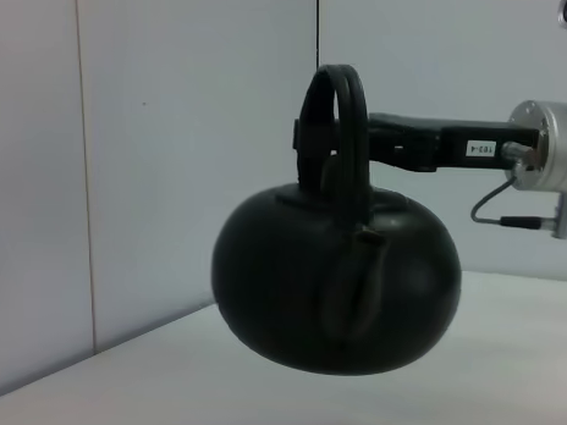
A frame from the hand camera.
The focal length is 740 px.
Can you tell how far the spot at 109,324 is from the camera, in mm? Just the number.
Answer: 660
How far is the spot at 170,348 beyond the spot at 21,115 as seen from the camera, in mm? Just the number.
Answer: 87
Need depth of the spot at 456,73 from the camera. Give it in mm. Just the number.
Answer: 873
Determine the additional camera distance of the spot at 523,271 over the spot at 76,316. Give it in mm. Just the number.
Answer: 255
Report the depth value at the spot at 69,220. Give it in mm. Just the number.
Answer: 610
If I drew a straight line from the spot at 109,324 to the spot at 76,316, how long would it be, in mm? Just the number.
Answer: 42
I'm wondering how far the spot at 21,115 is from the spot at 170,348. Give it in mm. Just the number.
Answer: 234
